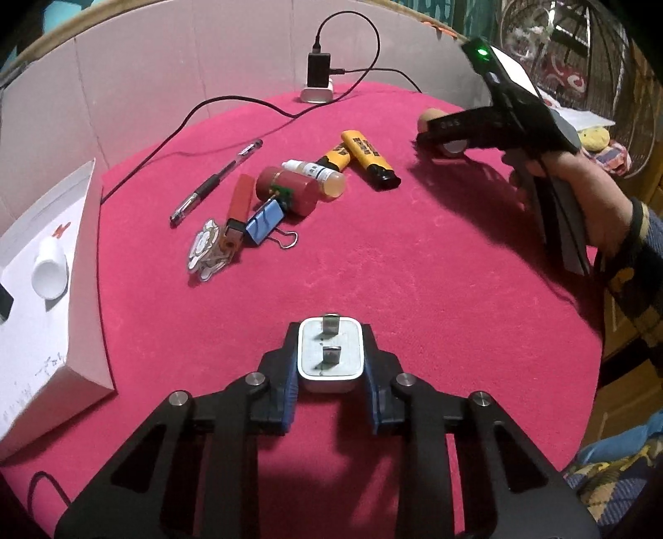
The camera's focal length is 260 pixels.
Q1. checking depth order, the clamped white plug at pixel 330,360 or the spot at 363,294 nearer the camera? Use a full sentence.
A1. Comparing how far the clamped white plug at pixel 330,360 and the spot at 363,294 are from the camera, the nearer is the clamped white plug at pixel 330,360.

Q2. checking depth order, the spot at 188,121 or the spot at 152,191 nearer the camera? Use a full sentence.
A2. Comparing how far the spot at 188,121 and the spot at 152,191 are from the camera, the nearer is the spot at 152,191.

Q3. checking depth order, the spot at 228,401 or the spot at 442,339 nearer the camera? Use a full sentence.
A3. Comparing how far the spot at 228,401 and the spot at 442,339 are from the camera, the nearer is the spot at 228,401.

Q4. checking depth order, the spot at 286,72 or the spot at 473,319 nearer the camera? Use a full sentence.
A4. Comparing how far the spot at 286,72 and the spot at 473,319 are from the camera, the nearer is the spot at 473,319.

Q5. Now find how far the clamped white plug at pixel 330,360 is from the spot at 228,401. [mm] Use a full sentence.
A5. The distance from the spot at 228,401 to the clamped white plug at pixel 330,360 is 43mm.

